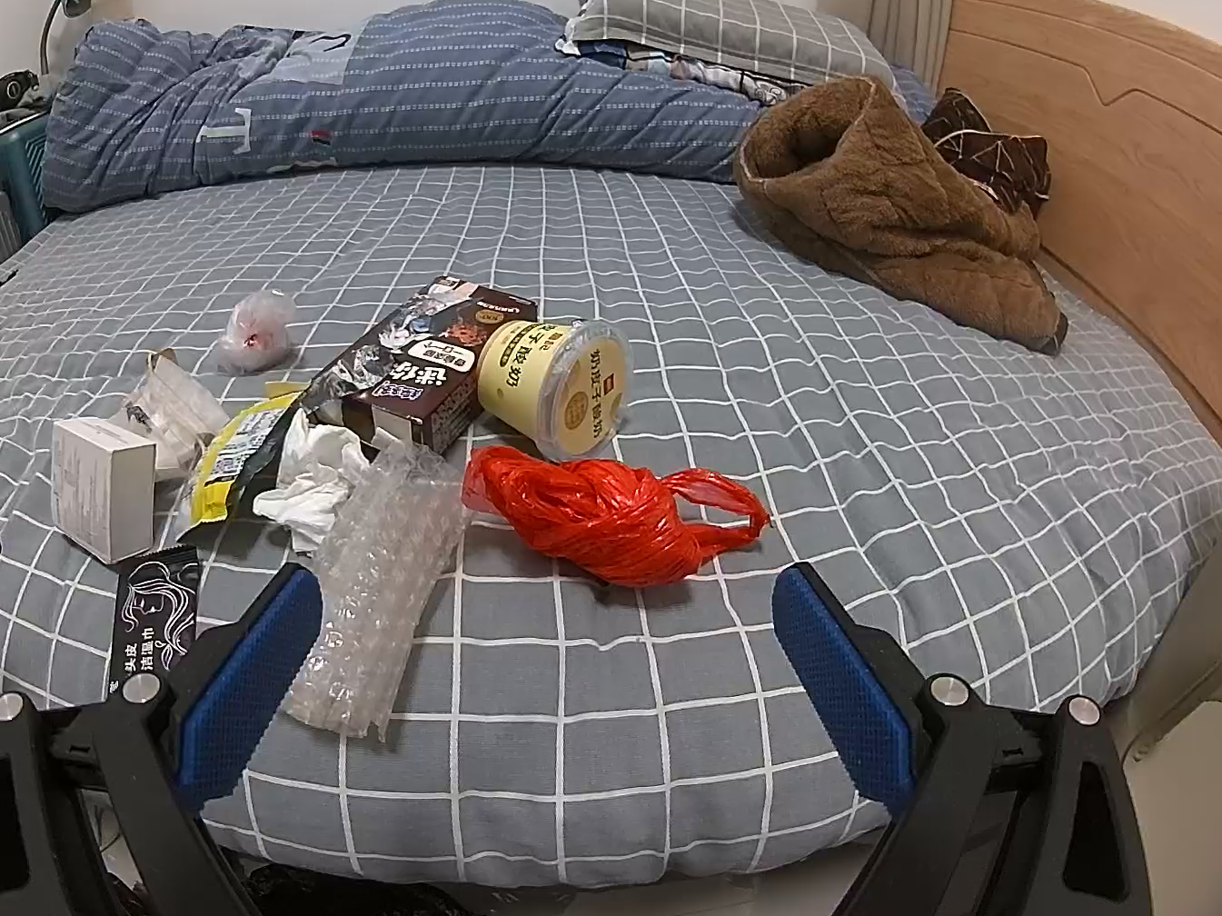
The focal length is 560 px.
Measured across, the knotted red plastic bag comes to 5.9 centimetres.
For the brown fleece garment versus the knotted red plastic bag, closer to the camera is the knotted red plastic bag.
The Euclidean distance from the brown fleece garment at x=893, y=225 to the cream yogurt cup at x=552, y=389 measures 51.4 centimetres.
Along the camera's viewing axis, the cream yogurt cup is 30.4 centimetres out.
